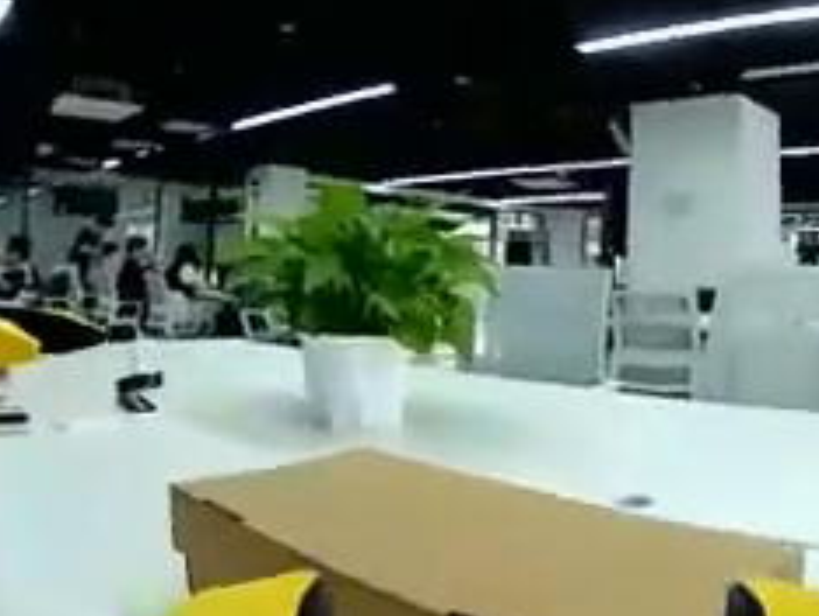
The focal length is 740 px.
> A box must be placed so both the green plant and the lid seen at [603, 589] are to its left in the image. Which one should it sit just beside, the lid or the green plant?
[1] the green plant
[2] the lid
[2] the lid
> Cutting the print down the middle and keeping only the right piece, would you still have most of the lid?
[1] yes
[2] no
[1] yes
